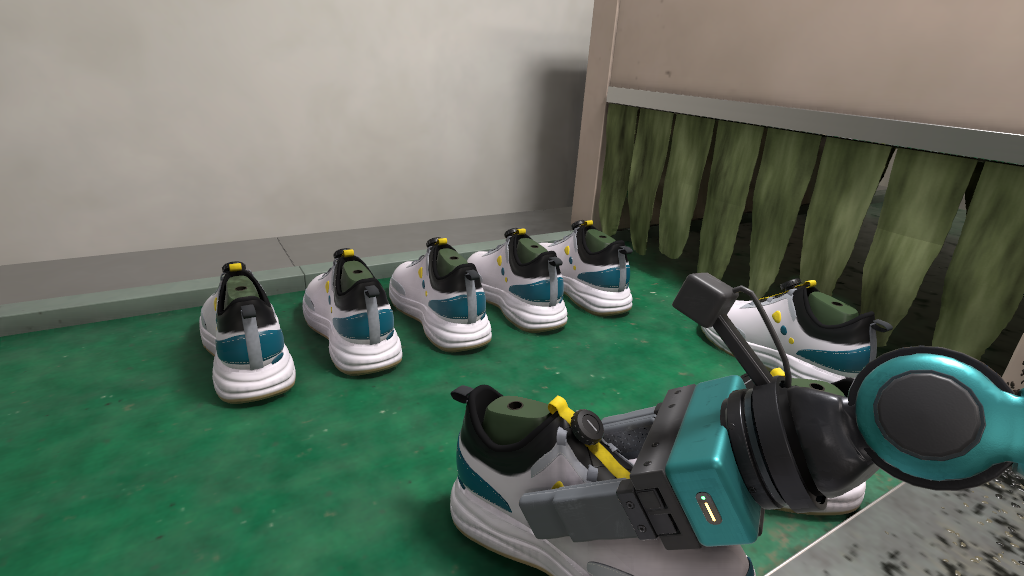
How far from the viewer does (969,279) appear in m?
0.55

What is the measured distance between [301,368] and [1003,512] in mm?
683

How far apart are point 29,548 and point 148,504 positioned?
7.1cm

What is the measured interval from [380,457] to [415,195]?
2.596ft

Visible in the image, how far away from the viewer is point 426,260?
70.3 centimetres

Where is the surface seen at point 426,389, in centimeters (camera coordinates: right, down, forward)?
(-9.3, 11.0, 59.0)

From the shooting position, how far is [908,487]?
486mm

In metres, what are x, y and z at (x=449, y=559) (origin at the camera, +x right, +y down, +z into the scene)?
(-0.045, 0.197, 0.394)

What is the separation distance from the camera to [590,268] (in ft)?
2.57

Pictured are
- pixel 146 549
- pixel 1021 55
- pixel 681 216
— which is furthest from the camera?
pixel 681 216

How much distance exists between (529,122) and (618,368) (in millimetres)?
788

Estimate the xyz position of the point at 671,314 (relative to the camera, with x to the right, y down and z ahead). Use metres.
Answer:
(0.237, 0.039, 0.807)

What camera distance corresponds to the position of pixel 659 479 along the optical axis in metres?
0.28

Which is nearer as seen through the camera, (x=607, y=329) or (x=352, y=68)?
(x=607, y=329)

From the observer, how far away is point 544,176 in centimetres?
134.9

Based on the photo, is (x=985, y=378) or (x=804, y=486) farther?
(x=804, y=486)

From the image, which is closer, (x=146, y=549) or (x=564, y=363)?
(x=146, y=549)

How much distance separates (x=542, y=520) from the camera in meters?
0.33

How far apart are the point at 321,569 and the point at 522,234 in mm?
488

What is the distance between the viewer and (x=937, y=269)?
1.08 meters

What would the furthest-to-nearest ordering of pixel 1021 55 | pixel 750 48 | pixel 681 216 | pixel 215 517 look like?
pixel 681 216 > pixel 750 48 > pixel 1021 55 > pixel 215 517

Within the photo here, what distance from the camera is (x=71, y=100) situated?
83.6 cm

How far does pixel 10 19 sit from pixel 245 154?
1.126ft
